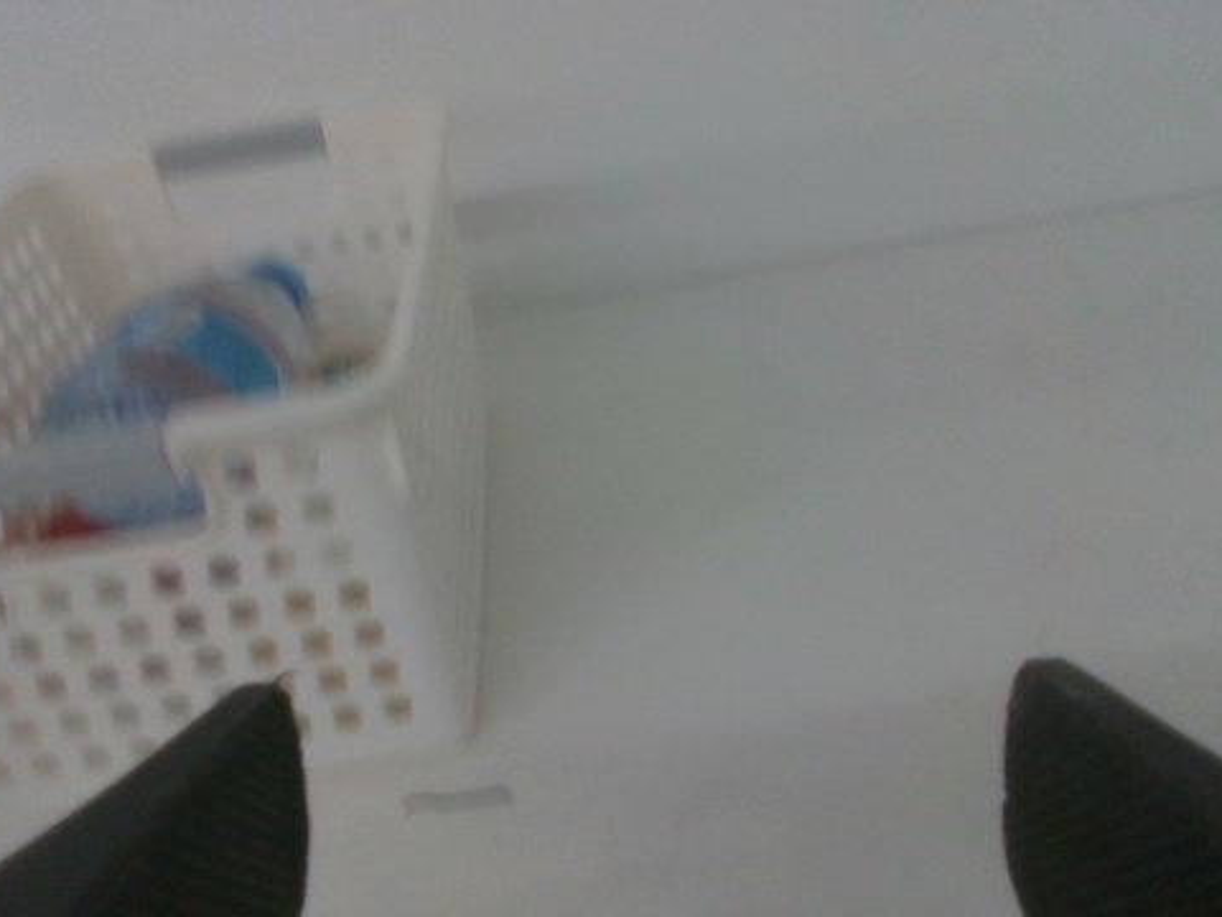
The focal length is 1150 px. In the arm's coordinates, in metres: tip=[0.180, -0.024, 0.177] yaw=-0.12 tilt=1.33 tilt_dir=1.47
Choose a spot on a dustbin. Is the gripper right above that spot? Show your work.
Dustbin: pixel (263, 612)
Going straight down, the gripper lands: below the picture
Error right in the picture ~ -0.105 m
Error up in the picture ~ 0.143 m
Picture right, in the arm's axes = (cos(yaw), sin(yaw)) = (cos(-0.12), sin(-0.12)) = (0.993, -0.120)
Picture up, in the arm's axes = (-sin(yaw), cos(yaw)) = (0.120, 0.993)
Move = error right * picture right + error up * picture up = -0.105 * (0.993, -0.120) + 0.143 * (0.120, 0.993) = (-0.087, 0.155) m
New position = tip + move = (0.180, -0.024) + (-0.087, 0.155) = (0.093, 0.131) m
Distance to move = sqrt((-0.087)**2 + 0.155**2) = 0.178 m
Lined up (within 0.02 m)? 0.178 >= 0.02, so no
